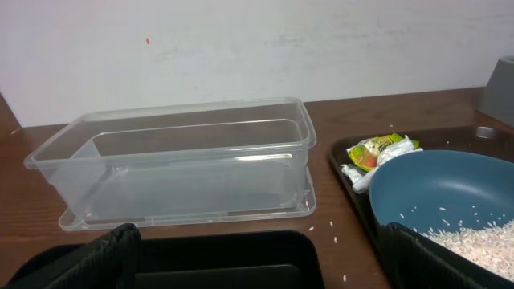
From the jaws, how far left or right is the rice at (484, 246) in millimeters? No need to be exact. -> right: 223
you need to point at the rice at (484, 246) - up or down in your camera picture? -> down
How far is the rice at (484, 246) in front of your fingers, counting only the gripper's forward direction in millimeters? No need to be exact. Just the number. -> 115
